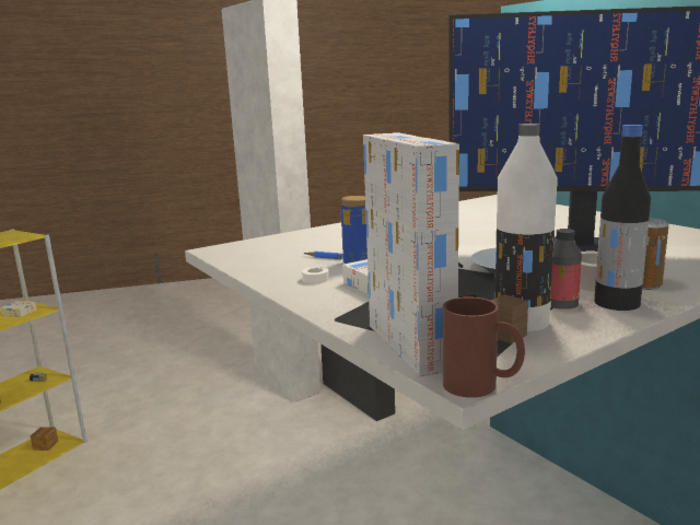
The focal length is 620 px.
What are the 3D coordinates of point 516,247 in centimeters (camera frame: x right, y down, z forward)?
(24.9, -2.2, 90.5)

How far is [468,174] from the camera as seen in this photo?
1.353 metres

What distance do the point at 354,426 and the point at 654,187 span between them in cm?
149.1

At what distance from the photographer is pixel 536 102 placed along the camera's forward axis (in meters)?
1.284

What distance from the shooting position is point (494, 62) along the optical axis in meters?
1.277

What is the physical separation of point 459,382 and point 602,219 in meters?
0.433

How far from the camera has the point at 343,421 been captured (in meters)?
2.414

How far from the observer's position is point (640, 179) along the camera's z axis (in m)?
0.955

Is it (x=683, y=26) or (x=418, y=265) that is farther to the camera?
(x=683, y=26)

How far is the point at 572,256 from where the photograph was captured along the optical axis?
995 mm

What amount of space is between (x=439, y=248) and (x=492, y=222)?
0.932 m

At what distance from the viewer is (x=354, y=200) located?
1270mm

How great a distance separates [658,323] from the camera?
949mm

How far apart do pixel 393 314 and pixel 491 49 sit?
693 mm

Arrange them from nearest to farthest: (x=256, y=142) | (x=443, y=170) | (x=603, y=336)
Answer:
(x=443, y=170) < (x=603, y=336) < (x=256, y=142)

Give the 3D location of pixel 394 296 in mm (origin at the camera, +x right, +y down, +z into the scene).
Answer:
(63, 49, 863)

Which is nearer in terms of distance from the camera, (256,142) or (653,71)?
(653,71)
